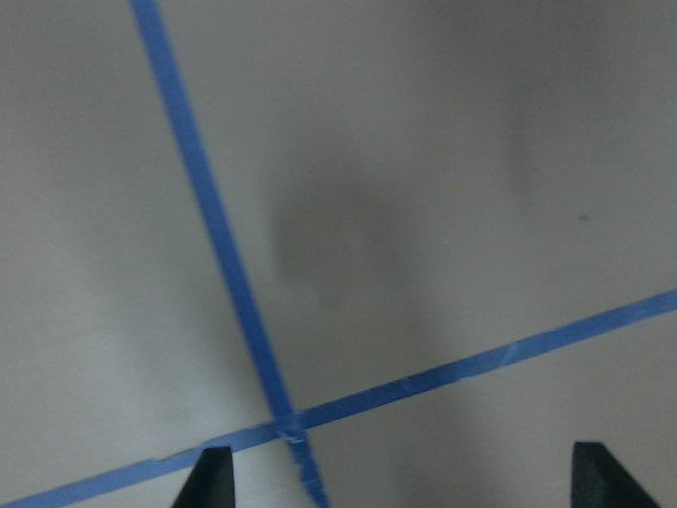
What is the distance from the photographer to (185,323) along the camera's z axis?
0.806 ft

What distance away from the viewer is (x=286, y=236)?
23.9 centimetres

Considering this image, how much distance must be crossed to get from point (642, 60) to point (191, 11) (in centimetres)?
18.4

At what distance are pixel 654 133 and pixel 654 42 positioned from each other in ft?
0.121

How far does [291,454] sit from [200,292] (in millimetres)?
87

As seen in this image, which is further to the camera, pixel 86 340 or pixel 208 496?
pixel 86 340

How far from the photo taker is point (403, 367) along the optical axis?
0.825ft

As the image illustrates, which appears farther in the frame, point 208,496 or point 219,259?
point 219,259

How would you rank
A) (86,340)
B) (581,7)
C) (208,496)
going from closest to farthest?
(208,496), (581,7), (86,340)

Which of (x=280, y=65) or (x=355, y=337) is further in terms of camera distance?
(x=355, y=337)

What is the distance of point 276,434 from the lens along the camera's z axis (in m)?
0.257

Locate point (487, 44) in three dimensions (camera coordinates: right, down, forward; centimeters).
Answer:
(6.1, -8.5, 22.5)

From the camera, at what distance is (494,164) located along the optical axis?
23.4 centimetres

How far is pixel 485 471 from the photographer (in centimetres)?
26.3

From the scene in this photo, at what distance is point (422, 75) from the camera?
227 mm

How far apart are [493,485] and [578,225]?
0.428 ft

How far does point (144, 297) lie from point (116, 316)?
15 millimetres

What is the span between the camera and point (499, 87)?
228 millimetres

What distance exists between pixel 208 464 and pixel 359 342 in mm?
122

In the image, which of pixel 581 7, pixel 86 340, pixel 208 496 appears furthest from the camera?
pixel 86 340

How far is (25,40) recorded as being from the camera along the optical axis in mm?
222

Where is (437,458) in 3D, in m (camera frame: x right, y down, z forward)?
(0.047, 0.097, 0.261)

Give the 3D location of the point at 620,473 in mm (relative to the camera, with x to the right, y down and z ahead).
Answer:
(64, 50, 123)
